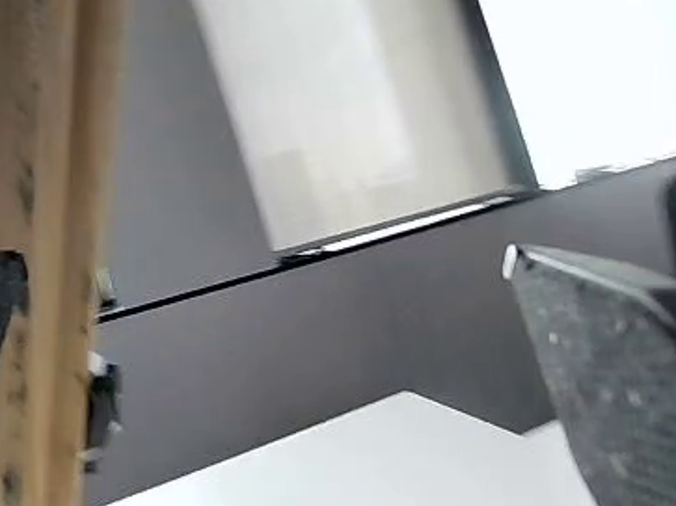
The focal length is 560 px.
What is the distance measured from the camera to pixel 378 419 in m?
0.95

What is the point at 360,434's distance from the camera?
90.5cm

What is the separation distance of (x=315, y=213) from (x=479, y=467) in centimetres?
113.6

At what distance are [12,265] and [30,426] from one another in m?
0.12

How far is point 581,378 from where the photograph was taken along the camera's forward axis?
0.254 ft

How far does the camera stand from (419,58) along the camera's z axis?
1.96m

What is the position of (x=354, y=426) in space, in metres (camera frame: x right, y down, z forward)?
(0.025, 0.283, 0.941)

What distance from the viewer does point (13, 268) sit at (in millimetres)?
86

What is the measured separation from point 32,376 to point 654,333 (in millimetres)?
175

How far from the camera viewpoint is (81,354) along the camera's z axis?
0.18m

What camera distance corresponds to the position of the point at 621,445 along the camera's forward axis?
0.07m

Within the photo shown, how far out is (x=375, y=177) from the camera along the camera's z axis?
1.87 metres

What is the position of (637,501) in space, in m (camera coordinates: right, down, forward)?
(0.034, 0.028, 0.070)

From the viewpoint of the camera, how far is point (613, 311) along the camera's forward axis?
0.231 ft

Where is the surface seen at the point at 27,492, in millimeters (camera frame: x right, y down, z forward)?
(-104, 80, 183)

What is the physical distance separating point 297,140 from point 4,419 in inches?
64.28
